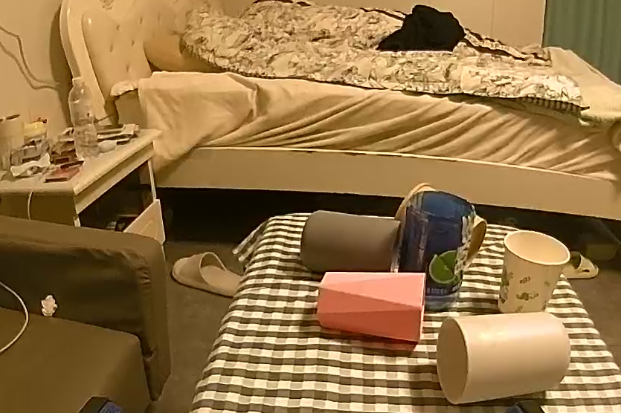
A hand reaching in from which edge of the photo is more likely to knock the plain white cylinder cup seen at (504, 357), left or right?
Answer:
Right
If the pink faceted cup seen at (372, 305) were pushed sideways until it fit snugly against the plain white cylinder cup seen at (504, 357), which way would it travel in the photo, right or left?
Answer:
Right
